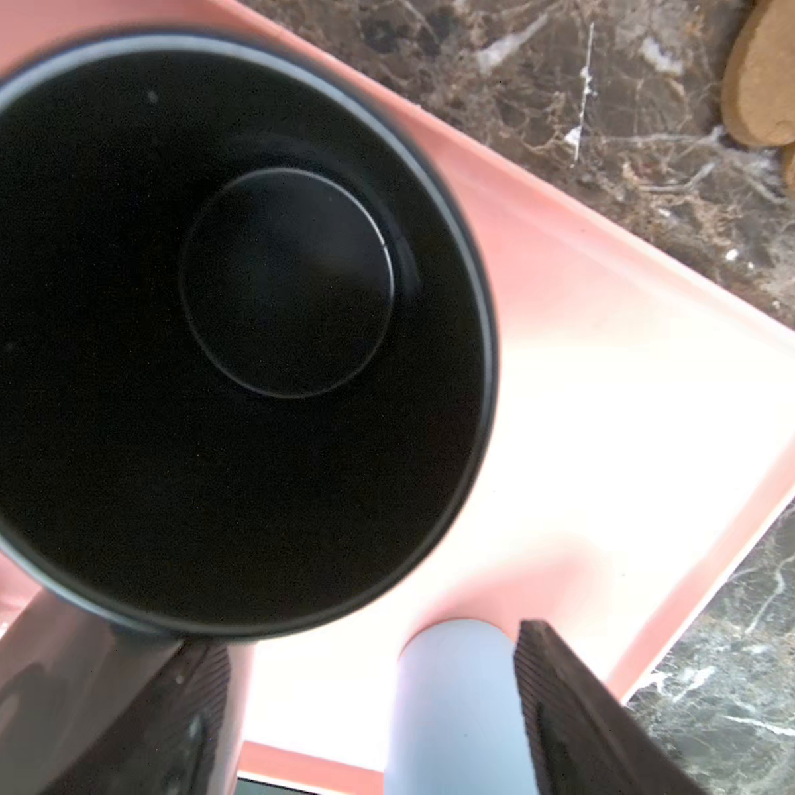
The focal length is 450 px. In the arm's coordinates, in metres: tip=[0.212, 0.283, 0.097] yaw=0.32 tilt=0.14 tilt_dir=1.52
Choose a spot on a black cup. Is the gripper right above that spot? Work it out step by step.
Black cup: at (199, 338)
Going straight down, the gripper lands at: (357, 458)
Error right in the picture ≈ -0.053 m
Error up in the picture ≈ 0.046 m
Picture right, in the arm's axes = (cos(yaw), sin(yaw)) = (cos(0.32), sin(0.32)) = (0.949, 0.315)
Picture up, in the arm's axes = (-sin(yaw), cos(yaw)) = (-0.315, 0.949)
Move = error right · picture right + error up · picture up = -0.053 · (0.949, 0.315) + 0.046 · (-0.315, 0.949) = (-0.065, 0.027) m
Goal = tip + move = (0.212, 0.283) + (-0.065, 0.027) = (0.147, 0.310) m
Distance to move = √((-0.065)² + 0.027²) = 0.070 m
Lined up (within 0.02 m)? 0.070 ≥ 0.02, so no
